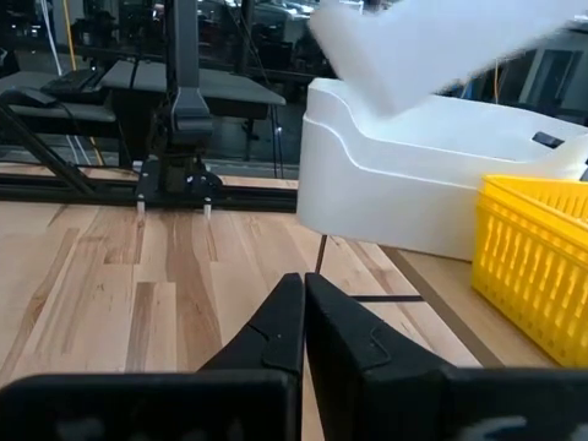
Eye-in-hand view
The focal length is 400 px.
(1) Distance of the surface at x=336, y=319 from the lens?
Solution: It's 77 mm away.
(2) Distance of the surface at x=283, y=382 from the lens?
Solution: It's 35 mm away.
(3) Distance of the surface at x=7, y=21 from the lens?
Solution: It's 2866 mm away.
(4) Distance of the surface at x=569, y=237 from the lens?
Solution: It's 187 mm away.
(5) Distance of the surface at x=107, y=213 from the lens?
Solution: It's 597 mm away.
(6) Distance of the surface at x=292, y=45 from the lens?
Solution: It's 3337 mm away.
